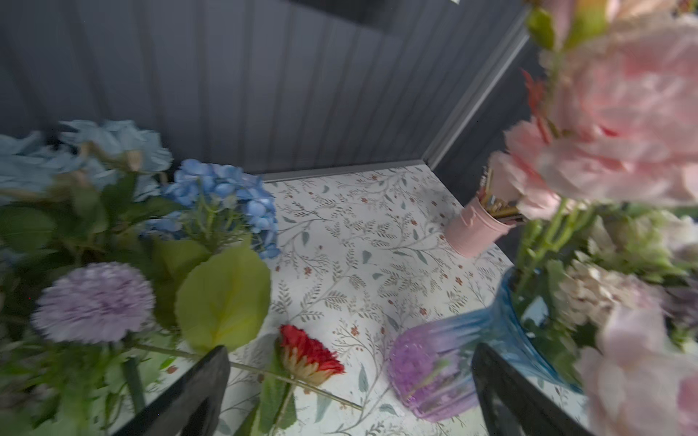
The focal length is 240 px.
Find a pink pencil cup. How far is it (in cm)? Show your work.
Location: (471, 232)
Endpoints: (455, 251), (490, 215)
Size in pixels = sqrt((490 - 455)**2 + (251 - 215)**2) = 50 px
Actual size ~ 10.7 cm
Distance = focal length * actual size / size in pixels = 240 * 10.7 / 50 = 51.4 cm
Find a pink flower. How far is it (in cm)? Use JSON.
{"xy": [624, 109], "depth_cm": 9.0}
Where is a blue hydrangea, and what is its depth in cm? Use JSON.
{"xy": [224, 184], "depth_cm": 31.8}
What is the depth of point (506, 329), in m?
0.198
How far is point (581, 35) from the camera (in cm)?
9.5
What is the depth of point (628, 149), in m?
0.092
